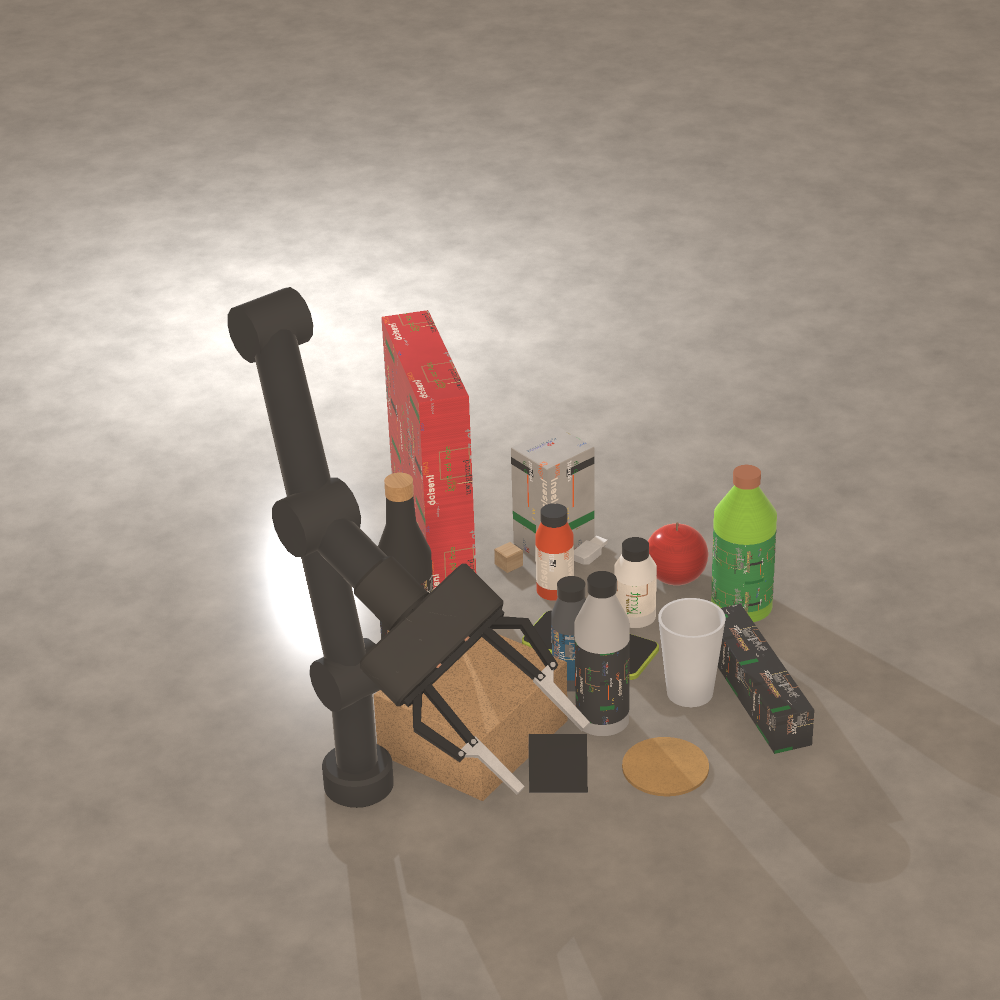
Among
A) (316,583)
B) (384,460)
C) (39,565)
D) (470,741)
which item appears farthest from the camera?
(384,460)

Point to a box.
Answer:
(764, 684)

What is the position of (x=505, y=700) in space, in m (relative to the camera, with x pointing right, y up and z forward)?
(0.006, -0.202, 2.210)

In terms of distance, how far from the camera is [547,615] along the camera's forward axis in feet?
8.034

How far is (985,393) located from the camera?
284.0 centimetres

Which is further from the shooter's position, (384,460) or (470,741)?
(384,460)

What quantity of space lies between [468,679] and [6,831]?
0.487 m

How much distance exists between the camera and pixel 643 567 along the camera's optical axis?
2402 millimetres

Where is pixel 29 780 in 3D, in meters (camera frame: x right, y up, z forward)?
(-0.484, -0.288, 2.250)

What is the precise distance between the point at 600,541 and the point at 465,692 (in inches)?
15.77

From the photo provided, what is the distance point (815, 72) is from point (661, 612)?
5.650 feet

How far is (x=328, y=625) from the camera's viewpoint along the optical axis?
210.4cm

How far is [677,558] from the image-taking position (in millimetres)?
2462

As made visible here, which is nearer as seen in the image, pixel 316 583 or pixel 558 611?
pixel 316 583

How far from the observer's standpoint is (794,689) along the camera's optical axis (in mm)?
2262

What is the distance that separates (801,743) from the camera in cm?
225.4

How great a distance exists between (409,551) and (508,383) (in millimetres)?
639

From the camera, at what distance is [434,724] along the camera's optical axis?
2189 millimetres
